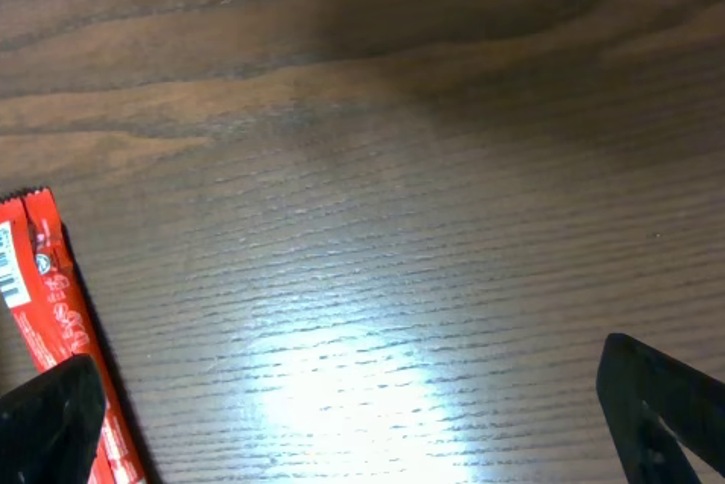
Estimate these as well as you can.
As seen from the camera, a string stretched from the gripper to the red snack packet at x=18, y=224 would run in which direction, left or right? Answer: Left
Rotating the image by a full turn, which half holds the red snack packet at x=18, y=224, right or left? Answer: Left
